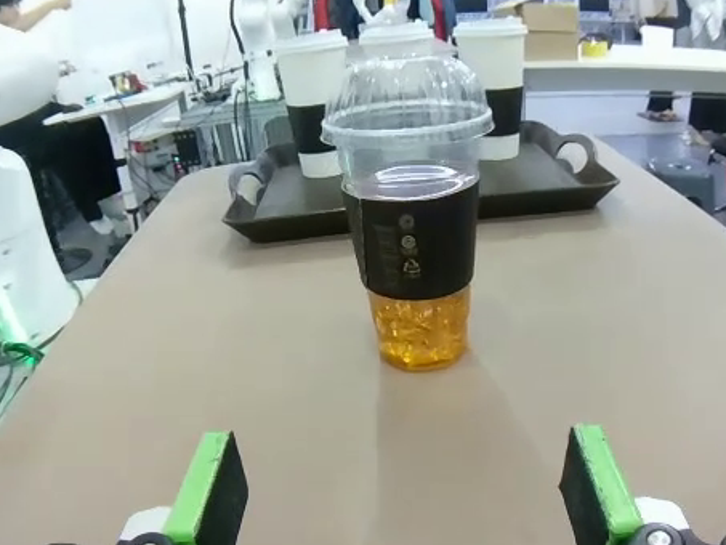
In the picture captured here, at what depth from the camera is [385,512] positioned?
0.250 m

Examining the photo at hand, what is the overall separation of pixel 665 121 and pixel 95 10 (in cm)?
437.2

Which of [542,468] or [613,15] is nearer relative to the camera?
[542,468]

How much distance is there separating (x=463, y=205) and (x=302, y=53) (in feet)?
1.286

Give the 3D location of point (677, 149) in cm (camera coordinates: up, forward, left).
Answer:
(87.5, 361.7, -219.8)

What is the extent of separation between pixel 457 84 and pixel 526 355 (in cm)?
16.9

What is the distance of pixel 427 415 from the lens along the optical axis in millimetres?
308

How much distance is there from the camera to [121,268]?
0.544m

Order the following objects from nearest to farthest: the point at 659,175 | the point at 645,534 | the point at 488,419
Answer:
the point at 645,534, the point at 488,419, the point at 659,175

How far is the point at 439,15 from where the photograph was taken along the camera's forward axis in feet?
12.975

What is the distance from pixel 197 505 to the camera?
106mm

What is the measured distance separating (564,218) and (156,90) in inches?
81.77

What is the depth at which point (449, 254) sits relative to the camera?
305 millimetres

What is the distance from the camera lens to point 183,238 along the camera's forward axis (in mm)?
590

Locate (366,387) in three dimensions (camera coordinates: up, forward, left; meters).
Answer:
(-0.067, 0.338, -0.001)

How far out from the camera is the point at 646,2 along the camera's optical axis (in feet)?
13.855

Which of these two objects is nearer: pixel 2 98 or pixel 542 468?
pixel 542 468

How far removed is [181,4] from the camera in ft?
7.534

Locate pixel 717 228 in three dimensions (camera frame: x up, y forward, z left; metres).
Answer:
(0.042, 0.470, -0.328)

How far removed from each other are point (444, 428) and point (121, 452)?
0.602 ft

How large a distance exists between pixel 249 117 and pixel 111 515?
2.163 metres

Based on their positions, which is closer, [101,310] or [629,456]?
[629,456]

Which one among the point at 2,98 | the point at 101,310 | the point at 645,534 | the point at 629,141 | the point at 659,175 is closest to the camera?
the point at 645,534
